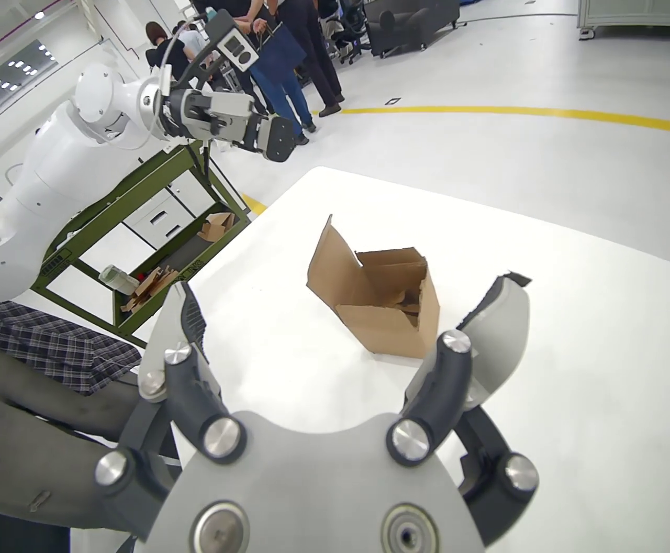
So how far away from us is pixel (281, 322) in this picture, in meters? Maybe 0.42 meters.
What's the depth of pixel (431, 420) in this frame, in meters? 0.06 meters.
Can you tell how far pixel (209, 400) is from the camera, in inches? 3 inches, roughly.
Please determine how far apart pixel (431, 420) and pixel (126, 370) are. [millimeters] About 797 millimeters apart.
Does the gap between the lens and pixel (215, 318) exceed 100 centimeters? nope
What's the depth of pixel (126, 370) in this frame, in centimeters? Close to 61 centimeters.
